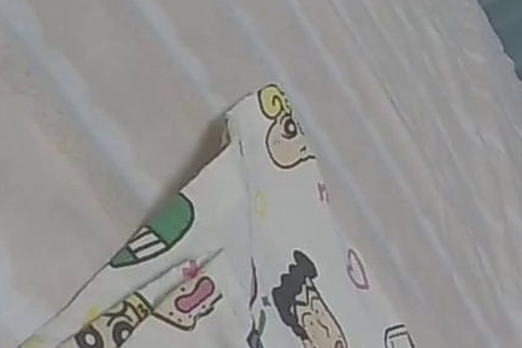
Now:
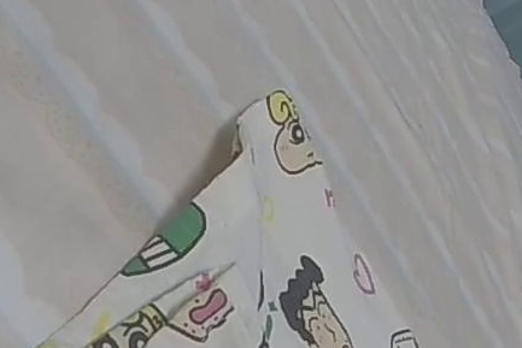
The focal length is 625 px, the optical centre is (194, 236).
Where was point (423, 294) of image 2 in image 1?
[417, 289]
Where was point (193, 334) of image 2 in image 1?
[179, 322]
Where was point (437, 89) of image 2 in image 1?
[431, 84]
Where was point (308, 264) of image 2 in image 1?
[301, 259]
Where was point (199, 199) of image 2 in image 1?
[187, 189]
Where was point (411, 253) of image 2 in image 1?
[405, 248]
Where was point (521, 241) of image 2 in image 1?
[515, 236]
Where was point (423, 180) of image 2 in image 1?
[417, 174]
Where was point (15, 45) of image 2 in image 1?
[3, 37]
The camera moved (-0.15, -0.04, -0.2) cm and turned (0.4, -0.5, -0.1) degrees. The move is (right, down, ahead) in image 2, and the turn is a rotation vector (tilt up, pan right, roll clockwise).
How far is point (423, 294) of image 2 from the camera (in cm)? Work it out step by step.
In image 1: (417, 289)
Lens distortion: too large to triangulate
Estimated depth ~ 40.1 cm
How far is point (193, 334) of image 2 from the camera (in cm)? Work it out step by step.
In image 1: (179, 322)
Lens distortion: small
Corrected for the turn = (179, 322) rotated by (-0.4, 0.5, 0.1) degrees = (184, 326)
Shift in x = 184 - 193 = -9 px, too small to triangulate
Estimated depth ~ 19.9 cm
